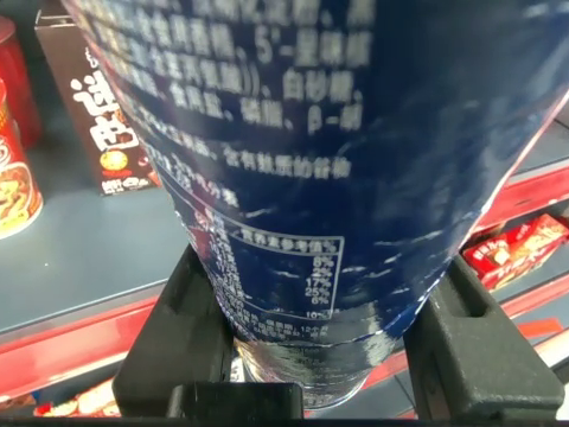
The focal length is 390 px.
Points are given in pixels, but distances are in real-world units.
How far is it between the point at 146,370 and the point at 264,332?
0.023 meters

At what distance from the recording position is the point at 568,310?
1090 mm

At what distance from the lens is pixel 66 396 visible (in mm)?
507

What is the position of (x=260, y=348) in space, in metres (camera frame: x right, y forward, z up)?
(-0.006, 0.086, -0.030)

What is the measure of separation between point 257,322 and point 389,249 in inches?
1.31

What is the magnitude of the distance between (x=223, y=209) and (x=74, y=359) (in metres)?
0.275

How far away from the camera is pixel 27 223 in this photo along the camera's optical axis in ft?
1.028

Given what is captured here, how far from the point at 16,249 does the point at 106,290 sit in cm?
8.5

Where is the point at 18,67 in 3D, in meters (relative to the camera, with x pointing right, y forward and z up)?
(-0.233, 0.339, 0.128)

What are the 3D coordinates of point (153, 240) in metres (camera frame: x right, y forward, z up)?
(-0.106, 0.314, -0.022)

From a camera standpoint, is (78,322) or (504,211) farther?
(504,211)

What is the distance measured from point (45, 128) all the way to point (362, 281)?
0.434 metres

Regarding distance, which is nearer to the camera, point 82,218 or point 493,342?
point 493,342

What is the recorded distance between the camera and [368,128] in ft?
0.126

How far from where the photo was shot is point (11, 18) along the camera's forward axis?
1.220ft

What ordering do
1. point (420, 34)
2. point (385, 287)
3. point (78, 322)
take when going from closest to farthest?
point (420, 34), point (385, 287), point (78, 322)

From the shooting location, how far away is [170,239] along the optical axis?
0.317 meters

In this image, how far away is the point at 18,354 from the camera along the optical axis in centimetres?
24.9

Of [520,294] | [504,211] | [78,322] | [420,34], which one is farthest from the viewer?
[520,294]

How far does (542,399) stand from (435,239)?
1.41 inches

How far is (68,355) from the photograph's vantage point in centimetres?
26.4

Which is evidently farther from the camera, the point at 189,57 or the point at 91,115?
the point at 91,115

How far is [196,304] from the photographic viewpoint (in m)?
0.087
